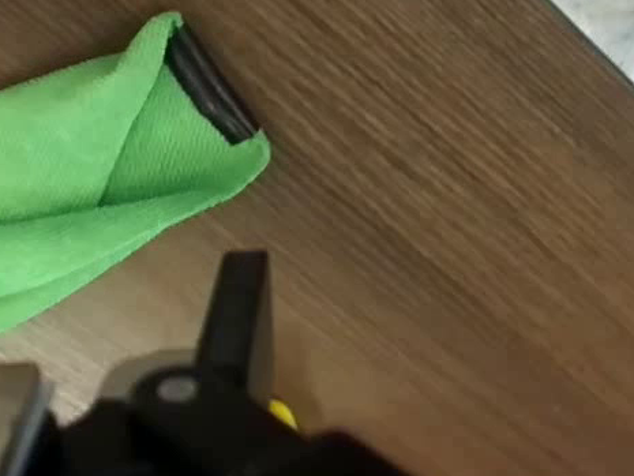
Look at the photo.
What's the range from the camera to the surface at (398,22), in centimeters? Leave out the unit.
36.4
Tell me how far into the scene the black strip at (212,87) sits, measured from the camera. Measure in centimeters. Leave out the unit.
37.0
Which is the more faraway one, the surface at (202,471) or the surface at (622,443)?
surface at (622,443)
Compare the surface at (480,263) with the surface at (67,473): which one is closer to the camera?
surface at (67,473)
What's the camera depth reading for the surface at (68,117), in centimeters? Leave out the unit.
36.9
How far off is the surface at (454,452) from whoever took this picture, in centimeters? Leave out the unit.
46.1
